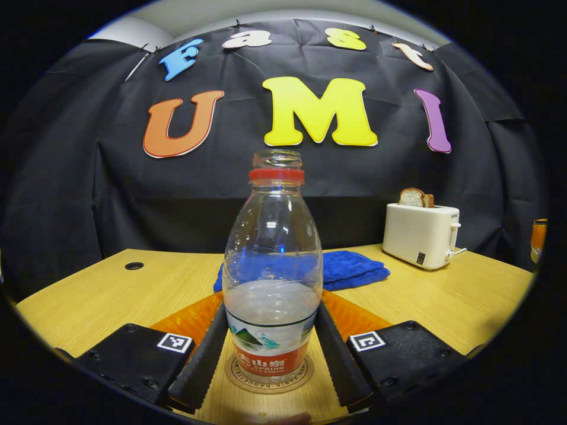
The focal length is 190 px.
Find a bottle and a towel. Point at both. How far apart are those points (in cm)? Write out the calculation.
Bottle: at (273, 249), depth: about 9.3 cm
Towel: at (350, 269), depth: about 32.3 cm
Gap across the image: about 17.2 cm
Depth gap = 32.3 - 9.3 = 23.0 cm
Distance = sqrt(gap across the image^2 + depth gap^2) = sqrt(17.2^2 + 23.0^2) = 28.7 cm
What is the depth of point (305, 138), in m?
0.494
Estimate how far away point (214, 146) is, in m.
0.500
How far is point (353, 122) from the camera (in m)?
0.481
